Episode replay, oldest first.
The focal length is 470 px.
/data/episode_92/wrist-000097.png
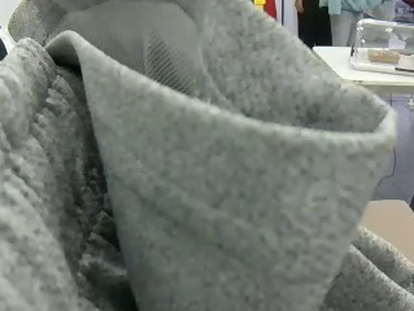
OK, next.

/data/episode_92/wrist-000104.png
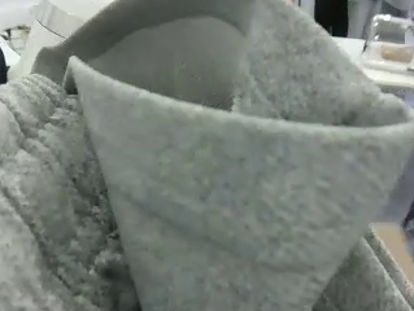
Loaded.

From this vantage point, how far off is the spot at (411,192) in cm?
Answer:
254
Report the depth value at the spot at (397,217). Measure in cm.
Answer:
234
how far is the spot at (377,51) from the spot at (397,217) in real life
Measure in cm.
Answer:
99
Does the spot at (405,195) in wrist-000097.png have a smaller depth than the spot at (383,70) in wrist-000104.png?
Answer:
no
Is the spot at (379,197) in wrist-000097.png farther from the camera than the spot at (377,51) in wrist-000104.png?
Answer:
yes
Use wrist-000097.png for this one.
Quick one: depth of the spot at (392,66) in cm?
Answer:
178
